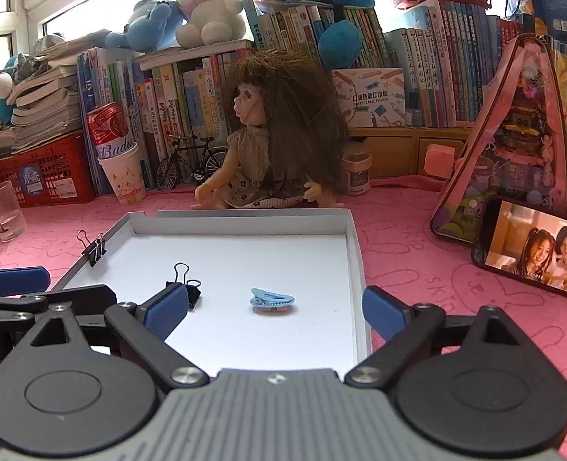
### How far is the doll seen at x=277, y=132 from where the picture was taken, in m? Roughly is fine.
0.38 meters

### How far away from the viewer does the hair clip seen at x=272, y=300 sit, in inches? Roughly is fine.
11 inches

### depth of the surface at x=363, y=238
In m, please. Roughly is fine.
0.36 meters

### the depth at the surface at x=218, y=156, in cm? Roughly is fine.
53 centimeters

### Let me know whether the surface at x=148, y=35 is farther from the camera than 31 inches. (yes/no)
No

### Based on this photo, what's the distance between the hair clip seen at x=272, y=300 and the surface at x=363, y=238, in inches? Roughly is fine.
6 inches

